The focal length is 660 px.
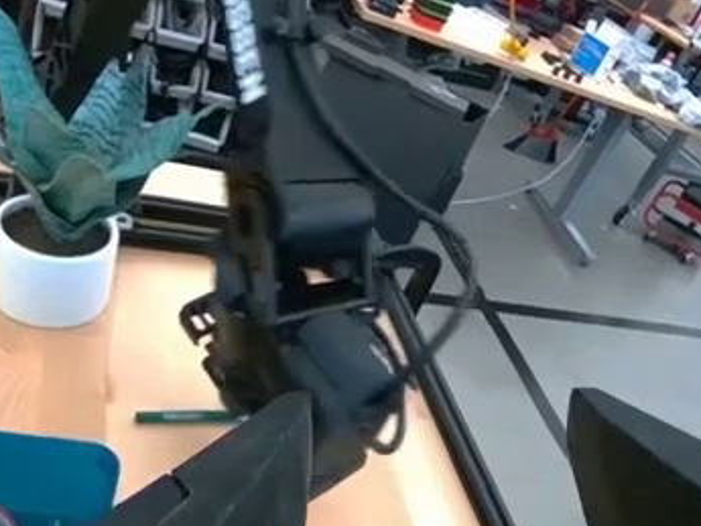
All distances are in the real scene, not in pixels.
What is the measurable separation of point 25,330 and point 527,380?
1.925 meters

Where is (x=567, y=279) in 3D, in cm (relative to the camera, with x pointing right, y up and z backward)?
(98.9, -7.6, -295.5)

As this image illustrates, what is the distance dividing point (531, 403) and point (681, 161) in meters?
2.371

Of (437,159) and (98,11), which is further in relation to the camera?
(437,159)

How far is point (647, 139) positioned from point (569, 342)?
1822mm

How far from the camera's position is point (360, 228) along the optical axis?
14.42 inches

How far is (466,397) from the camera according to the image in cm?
204.8

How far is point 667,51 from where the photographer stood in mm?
3303

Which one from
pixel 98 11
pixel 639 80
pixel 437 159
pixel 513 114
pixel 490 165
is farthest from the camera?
pixel 513 114

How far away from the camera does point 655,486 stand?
0.076 m

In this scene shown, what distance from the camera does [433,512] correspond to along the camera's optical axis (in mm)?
542

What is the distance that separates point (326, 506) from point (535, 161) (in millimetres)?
3834

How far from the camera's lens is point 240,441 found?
84 millimetres

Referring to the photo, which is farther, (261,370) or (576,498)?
(576,498)

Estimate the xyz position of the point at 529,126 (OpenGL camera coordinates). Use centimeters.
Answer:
(117.2, 88.2, -432.1)

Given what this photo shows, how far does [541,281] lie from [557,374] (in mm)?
614

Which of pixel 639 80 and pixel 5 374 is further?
pixel 639 80

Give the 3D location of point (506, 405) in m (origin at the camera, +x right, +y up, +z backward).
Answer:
(0.509, -0.461, -2.094)

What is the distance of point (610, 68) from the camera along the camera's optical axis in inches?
110.44

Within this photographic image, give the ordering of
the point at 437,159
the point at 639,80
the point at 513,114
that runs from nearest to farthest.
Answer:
the point at 437,159, the point at 639,80, the point at 513,114

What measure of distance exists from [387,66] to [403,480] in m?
1.816

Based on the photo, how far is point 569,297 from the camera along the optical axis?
2.818 m

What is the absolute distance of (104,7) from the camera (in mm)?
489
